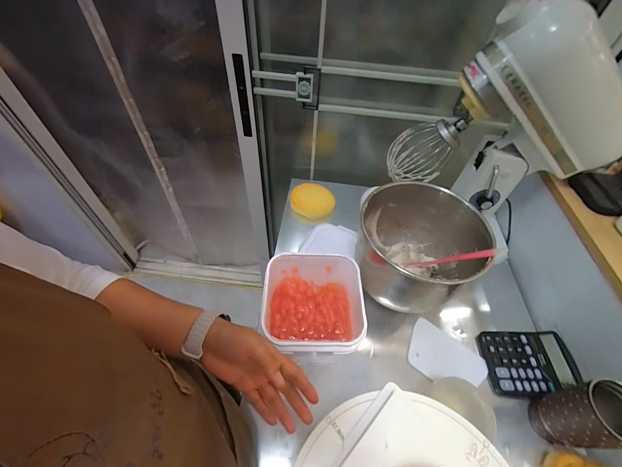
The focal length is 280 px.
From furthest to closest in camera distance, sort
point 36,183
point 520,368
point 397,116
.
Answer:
point 36,183 → point 397,116 → point 520,368

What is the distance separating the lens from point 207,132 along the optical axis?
110.1 centimetres

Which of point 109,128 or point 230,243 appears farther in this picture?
point 230,243

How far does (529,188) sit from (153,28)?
116.0 cm

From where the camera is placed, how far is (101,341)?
208 millimetres

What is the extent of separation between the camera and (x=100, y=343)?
20.6 cm

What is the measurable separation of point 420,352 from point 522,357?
0.19 meters

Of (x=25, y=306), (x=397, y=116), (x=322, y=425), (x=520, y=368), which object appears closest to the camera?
(x=25, y=306)

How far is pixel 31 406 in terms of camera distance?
152 millimetres

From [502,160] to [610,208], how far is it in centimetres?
22.7

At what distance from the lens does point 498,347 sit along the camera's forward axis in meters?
0.56

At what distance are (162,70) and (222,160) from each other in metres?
0.36

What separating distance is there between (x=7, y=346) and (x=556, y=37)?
2.262 feet

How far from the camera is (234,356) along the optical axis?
0.33 meters

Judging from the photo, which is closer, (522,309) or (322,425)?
(322,425)

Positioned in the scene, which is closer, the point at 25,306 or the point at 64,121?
the point at 25,306

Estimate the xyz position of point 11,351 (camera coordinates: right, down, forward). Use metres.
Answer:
(-0.169, 0.066, 0.156)

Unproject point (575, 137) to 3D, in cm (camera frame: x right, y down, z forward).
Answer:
(46.4, -16.8, 48.6)

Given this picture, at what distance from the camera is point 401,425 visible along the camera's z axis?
0.35 meters

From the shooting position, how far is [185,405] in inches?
11.17

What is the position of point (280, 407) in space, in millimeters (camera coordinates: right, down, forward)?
(-39, 226, 359)

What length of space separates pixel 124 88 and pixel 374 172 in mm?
849

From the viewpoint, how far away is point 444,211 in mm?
569
